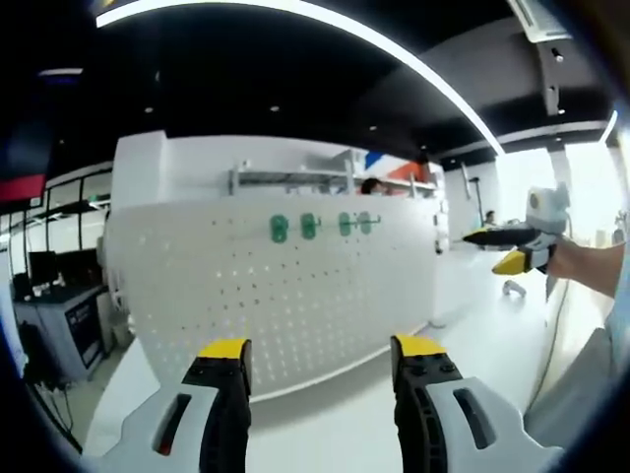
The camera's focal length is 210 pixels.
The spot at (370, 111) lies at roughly 98 inches from the camera.
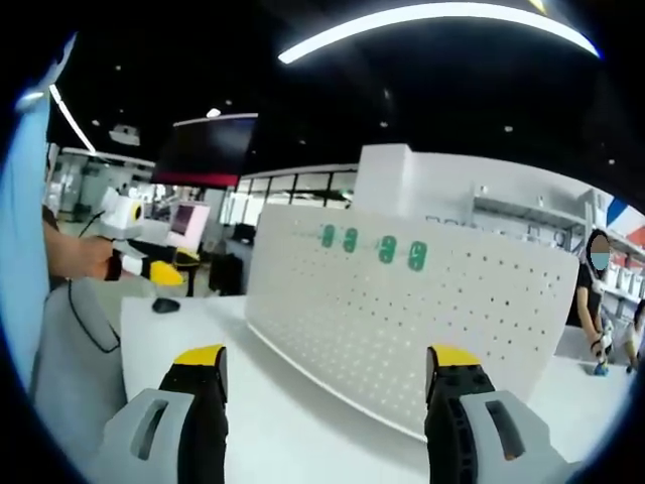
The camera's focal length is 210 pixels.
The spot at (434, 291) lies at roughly 11 inches from the camera.
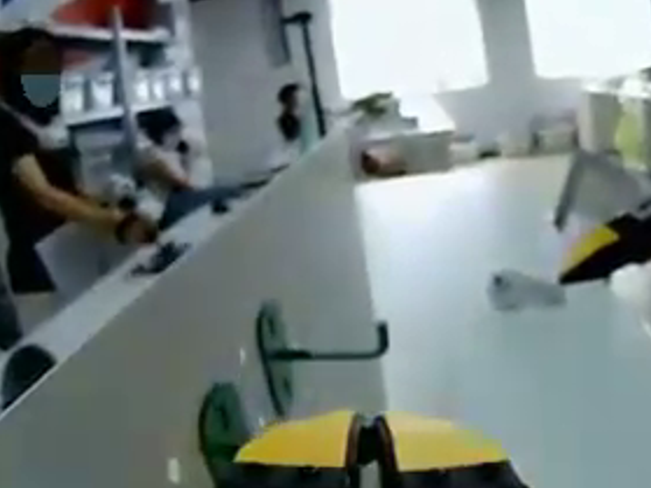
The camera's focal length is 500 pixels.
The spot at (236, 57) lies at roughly 177 inches from the camera.
